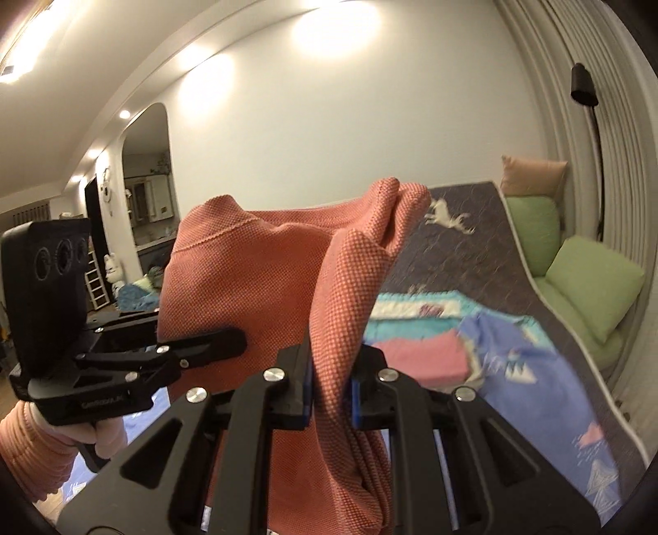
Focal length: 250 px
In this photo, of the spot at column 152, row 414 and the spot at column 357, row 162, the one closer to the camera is the spot at column 152, row 414.
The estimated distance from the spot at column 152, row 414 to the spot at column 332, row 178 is 54.3 in.
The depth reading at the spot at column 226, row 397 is 2.9 in.
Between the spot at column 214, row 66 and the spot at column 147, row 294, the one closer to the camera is the spot at column 147, row 294.
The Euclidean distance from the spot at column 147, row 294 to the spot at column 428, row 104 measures 74.8 in.
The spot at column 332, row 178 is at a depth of 55.6 in.
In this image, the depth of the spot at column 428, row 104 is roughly 45.6 in.
